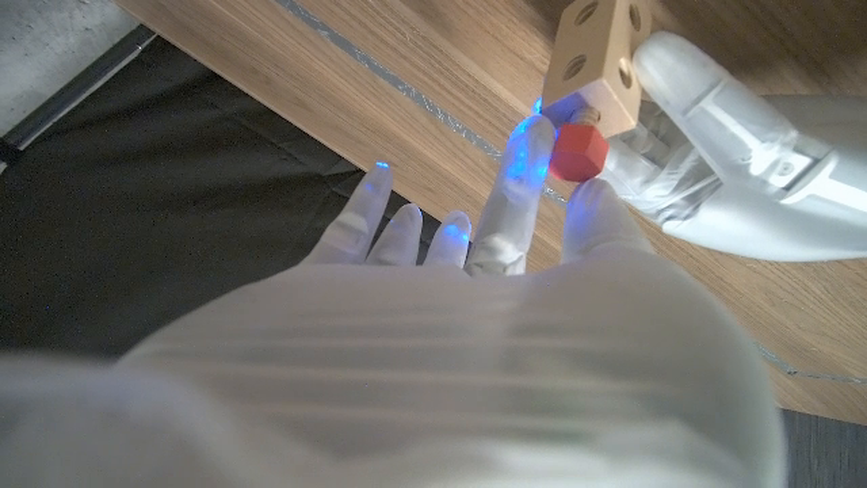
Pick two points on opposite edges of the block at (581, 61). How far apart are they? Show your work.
Actual size ≈ 4.0 cm
Edge pixels: (550, 57), (632, 70)
Size in pixels = sqrt((632 - 550)^2 + (70 - 57)^2) = 83 px
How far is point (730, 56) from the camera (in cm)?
20.7
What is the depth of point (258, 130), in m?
0.54
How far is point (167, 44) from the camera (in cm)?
51.3
